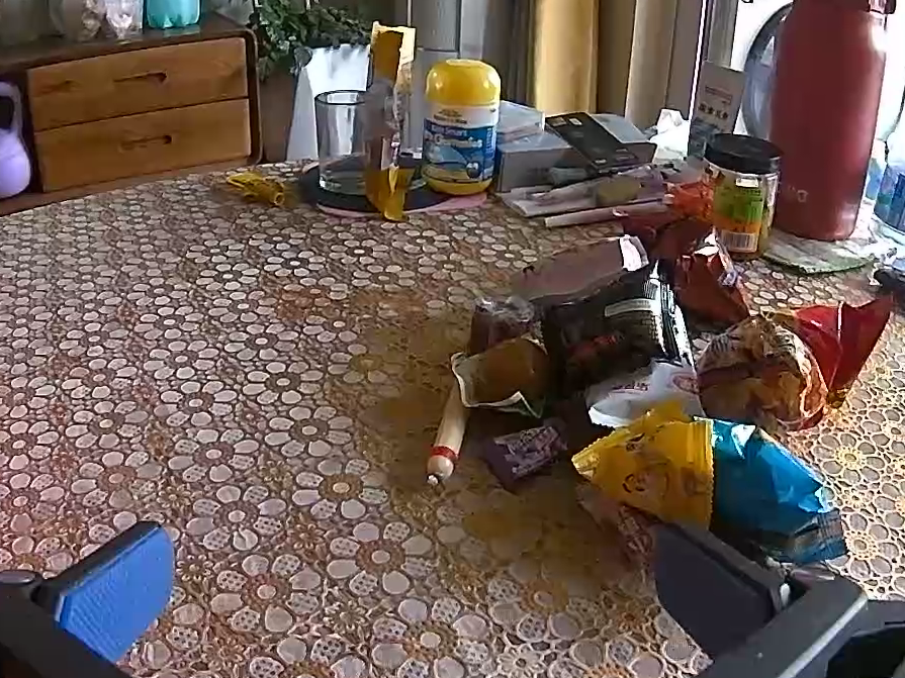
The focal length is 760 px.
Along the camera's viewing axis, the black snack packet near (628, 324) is 34.0 cm out.
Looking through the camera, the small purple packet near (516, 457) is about 33.5 cm away.
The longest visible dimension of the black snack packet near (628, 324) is 6.9 cm.
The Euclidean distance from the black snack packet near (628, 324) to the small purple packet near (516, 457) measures 8.0 cm.
